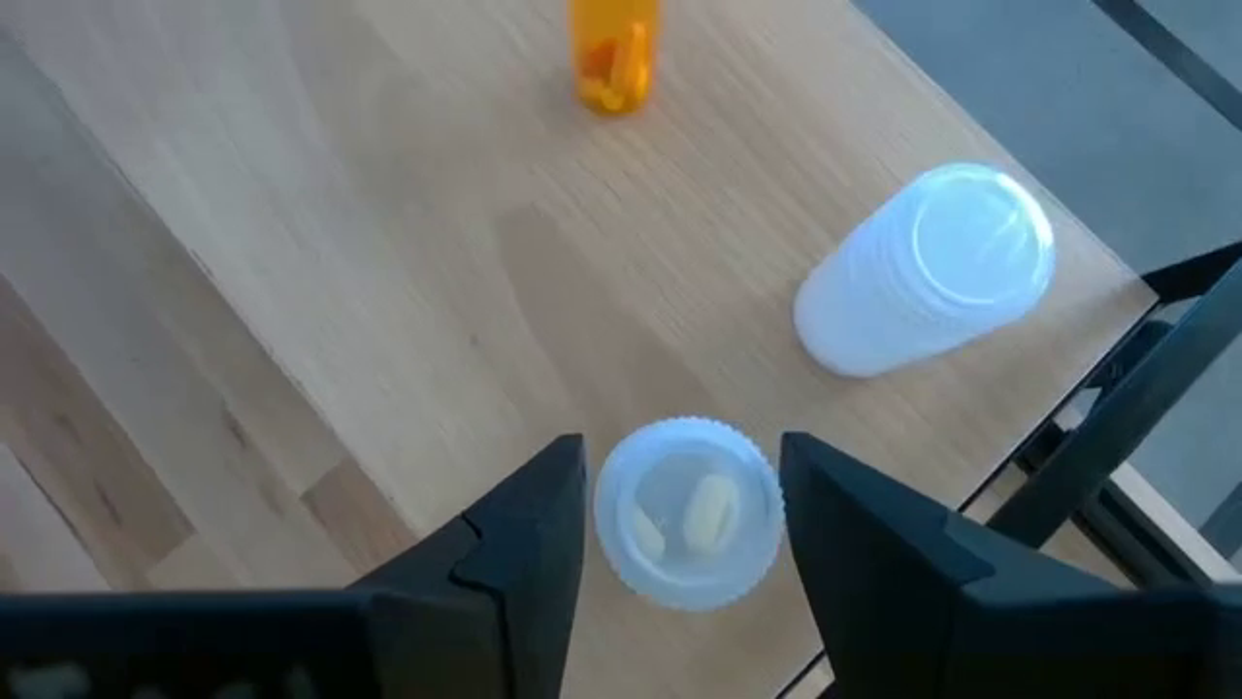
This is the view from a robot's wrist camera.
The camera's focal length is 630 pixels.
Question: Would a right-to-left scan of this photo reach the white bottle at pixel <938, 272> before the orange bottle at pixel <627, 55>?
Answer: yes

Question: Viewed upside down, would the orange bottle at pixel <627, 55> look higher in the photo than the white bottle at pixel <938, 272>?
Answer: no

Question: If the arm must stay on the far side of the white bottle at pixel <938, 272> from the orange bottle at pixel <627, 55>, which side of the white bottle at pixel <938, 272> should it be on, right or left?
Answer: right

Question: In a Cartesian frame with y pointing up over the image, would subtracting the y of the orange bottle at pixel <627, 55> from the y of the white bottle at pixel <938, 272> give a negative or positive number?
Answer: negative

